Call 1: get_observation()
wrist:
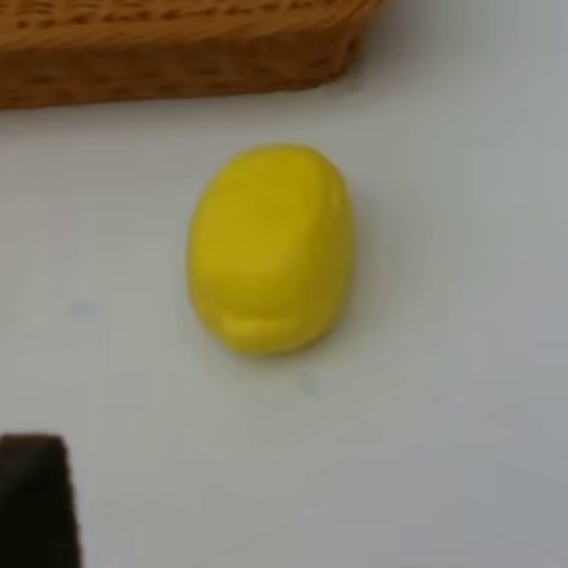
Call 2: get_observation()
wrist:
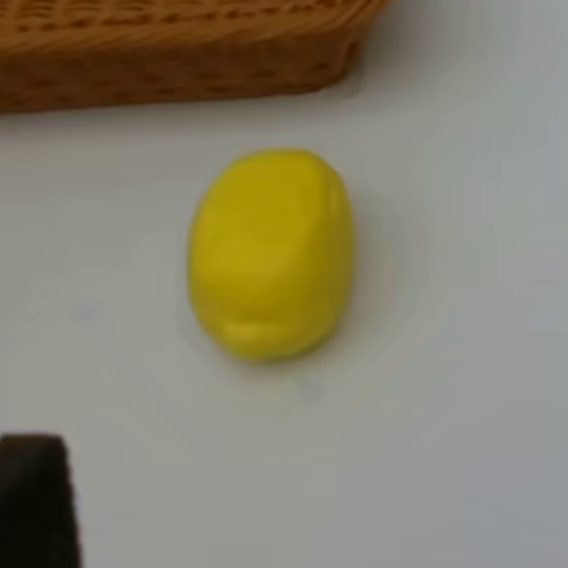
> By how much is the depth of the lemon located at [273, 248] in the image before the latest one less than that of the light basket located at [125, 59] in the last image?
9.6 cm
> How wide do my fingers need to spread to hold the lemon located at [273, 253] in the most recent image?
6.1 cm
